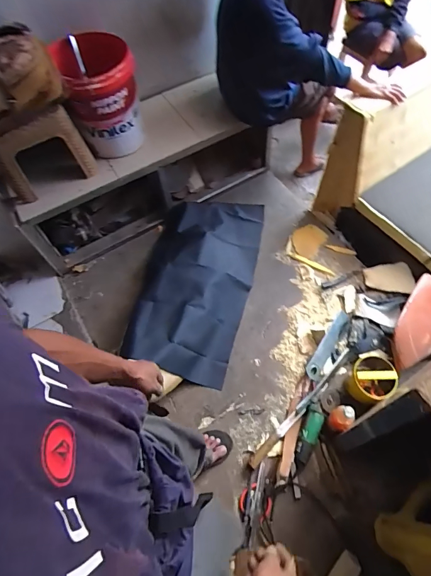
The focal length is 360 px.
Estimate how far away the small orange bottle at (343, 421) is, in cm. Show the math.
Edges: (341, 405), (341, 433)
True size ≈ 9.5 cm
Apparent size = 433 − 405 = 28 px
Distance from the camera = focal length × true size ÷ apparent size = 360 × 9.5 ÷ 28 = 122.1 cm
